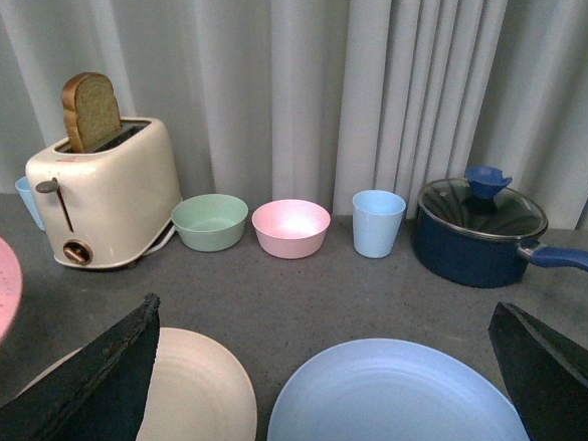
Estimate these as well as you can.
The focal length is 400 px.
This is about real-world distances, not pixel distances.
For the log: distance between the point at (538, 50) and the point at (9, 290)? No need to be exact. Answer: 67 centimetres.
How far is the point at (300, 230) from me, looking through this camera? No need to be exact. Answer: 63 centimetres.
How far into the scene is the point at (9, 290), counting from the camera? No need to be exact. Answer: 34 centimetres.
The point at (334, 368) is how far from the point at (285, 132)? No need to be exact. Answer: 35 centimetres.
